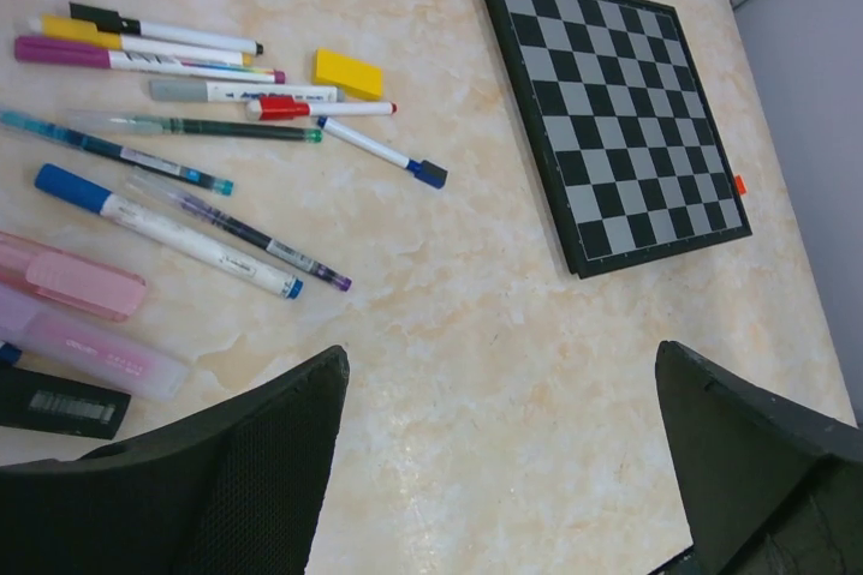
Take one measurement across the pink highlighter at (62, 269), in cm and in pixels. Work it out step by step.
Real span: about 2.5 cm
Endpoints: (53, 299), (68, 253)
Apparent span = sqrt((68 - 53)^2 + (299 - 253)^2) = 48 px
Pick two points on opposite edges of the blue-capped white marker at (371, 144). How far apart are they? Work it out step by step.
Real span: about 10.3 cm
Endpoints: (319, 118), (444, 181)
Apparent span = sqrt((444 - 319)^2 + (181 - 118)^2) = 140 px
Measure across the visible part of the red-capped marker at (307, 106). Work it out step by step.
Real span: about 10.6 cm
Endpoints: (246, 109), (389, 102)
Apparent span = sqrt((389 - 246)^2 + (109 - 102)^2) = 143 px
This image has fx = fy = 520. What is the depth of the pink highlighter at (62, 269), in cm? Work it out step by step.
Distance from the camera = focal length * real span / apparent span = 520 * 2.5 / 48 = 27.1 cm
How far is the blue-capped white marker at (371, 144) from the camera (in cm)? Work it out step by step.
Distance from the camera = focal length * real span / apparent span = 520 * 10.3 / 140 = 38.3 cm
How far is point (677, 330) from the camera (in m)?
0.559
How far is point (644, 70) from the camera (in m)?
0.603
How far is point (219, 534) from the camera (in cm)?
7.9
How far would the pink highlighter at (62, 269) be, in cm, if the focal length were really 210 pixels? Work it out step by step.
Distance from the camera = focal length * real span / apparent span = 210 * 2.5 / 48 = 10.9 cm
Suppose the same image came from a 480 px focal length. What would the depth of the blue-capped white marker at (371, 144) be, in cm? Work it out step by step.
Distance from the camera = focal length * real span / apparent span = 480 * 10.3 / 140 = 35.3 cm
